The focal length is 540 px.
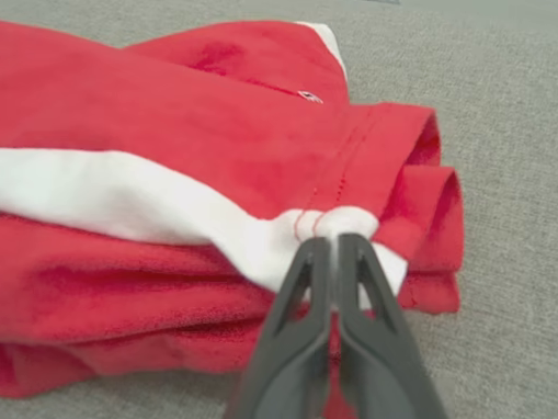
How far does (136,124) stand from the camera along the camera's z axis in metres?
0.146

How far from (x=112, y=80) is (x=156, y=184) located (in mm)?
54

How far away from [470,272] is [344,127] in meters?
0.064

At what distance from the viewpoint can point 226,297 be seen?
12.1 cm

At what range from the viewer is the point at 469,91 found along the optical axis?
243 millimetres

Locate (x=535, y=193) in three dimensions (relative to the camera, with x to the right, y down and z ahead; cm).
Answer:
(9.3, -0.6, 19.1)

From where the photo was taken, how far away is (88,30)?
0.308m

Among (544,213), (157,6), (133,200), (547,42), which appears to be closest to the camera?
(133,200)

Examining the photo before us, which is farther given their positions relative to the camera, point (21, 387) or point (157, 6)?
point (157, 6)

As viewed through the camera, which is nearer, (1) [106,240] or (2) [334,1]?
(1) [106,240]

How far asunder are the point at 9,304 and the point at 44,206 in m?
0.024

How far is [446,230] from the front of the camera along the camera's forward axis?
129 mm

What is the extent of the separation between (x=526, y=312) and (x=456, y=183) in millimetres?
54

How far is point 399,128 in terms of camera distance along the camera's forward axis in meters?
0.144

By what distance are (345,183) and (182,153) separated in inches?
1.67

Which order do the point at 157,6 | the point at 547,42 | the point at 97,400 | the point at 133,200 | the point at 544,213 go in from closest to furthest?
the point at 133,200, the point at 97,400, the point at 544,213, the point at 547,42, the point at 157,6

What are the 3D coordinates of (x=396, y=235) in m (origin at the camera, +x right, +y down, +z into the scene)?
(0.025, 0.006, 0.114)

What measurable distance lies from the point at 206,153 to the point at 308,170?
27 mm

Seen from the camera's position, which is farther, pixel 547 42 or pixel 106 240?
pixel 547 42

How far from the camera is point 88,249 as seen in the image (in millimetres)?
125

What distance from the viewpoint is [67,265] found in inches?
4.93

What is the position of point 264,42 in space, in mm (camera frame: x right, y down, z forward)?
(-5, -68, 222)

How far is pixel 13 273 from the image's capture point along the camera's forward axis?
0.411 feet
